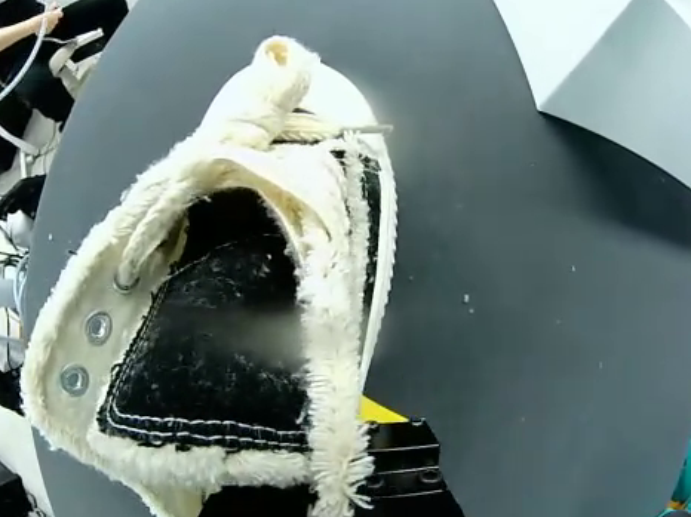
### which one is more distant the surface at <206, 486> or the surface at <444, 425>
The surface at <444, 425> is more distant.

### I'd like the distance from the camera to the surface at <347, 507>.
Approximately 0.059 meters.

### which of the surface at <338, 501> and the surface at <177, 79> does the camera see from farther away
The surface at <177, 79>, it's more distant.

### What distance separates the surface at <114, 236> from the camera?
0.069 meters, roughly.

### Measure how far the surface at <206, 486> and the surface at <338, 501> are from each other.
roughly 0.034 meters

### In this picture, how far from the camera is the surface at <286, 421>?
0.069 meters from the camera.

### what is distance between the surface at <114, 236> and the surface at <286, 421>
Estimated: 0.068 meters.

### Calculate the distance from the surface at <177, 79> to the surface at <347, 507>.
Somewhere around 0.258 meters.

